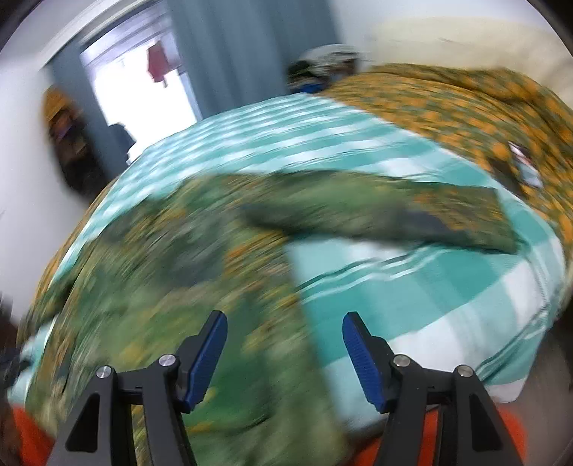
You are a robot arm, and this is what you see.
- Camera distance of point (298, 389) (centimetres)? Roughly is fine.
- Somewhere near 14 centimetres.
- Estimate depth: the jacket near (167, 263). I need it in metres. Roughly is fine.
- About 0.30 metres.
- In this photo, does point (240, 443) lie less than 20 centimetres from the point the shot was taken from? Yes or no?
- Yes
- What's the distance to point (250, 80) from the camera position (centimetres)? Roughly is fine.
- I'd say 187 centimetres.
